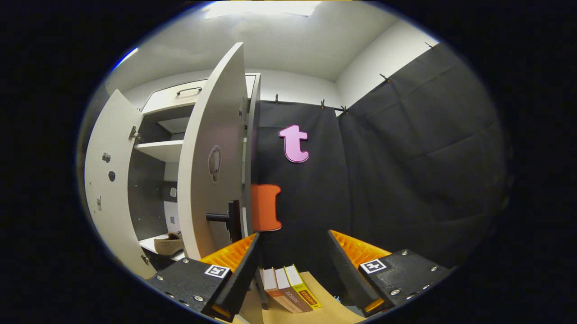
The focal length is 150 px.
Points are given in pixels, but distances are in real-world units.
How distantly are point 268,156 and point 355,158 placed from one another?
1.684ft

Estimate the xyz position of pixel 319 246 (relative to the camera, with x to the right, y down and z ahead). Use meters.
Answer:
(0.167, 0.497, 0.640)

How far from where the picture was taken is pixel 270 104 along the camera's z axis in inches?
35.96

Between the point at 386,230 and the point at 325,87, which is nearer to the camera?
the point at 386,230

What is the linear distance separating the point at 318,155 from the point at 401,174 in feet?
1.554

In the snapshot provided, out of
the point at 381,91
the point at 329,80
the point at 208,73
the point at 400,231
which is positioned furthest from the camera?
the point at 329,80

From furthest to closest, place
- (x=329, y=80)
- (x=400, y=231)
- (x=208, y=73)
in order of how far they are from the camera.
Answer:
1. (x=329, y=80)
2. (x=208, y=73)
3. (x=400, y=231)

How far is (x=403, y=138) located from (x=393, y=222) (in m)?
0.431

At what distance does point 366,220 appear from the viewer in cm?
63.3

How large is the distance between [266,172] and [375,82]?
135.5 cm

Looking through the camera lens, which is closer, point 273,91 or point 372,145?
point 372,145

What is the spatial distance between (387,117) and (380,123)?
6.0cm

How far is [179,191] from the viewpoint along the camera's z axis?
0.299 feet

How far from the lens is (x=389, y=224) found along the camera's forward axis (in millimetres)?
483

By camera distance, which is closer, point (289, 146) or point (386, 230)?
point (386, 230)

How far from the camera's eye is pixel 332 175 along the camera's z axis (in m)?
0.774

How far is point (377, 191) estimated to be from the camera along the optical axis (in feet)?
1.987

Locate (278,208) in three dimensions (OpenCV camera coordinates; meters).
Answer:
(-0.051, 0.251, 0.699)

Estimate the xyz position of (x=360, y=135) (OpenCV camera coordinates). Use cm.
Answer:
(44.4, -21.2, 79.1)

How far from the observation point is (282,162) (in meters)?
0.775

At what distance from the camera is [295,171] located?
0.767m

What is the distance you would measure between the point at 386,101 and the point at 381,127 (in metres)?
0.176

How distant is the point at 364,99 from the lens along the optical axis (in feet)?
2.373
